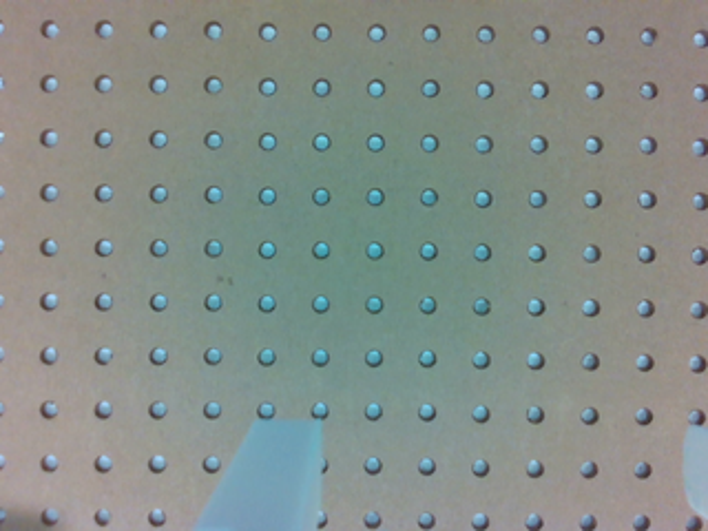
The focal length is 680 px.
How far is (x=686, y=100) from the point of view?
1.041 feet

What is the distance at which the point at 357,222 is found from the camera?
12.50 inches

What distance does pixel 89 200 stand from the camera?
31.7 centimetres

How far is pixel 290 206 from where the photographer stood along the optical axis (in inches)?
12.49

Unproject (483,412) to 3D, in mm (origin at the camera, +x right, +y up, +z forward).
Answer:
(60, -70, 319)

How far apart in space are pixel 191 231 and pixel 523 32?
18.0 cm

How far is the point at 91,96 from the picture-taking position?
31.7 cm

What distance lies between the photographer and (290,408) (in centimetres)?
31.9

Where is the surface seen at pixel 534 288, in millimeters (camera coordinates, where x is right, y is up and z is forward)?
(84, -11, 318)

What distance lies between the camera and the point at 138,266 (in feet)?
1.042

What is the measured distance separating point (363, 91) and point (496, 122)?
0.208 feet

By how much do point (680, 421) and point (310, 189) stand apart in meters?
0.204

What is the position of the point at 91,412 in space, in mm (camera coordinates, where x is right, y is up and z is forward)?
(-123, -69, 319)

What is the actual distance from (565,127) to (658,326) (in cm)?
10.2

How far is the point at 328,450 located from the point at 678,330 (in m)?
0.172

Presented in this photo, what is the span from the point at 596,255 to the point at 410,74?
4.77 inches

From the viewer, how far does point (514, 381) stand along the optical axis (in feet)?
1.047

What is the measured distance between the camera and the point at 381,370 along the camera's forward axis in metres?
0.319
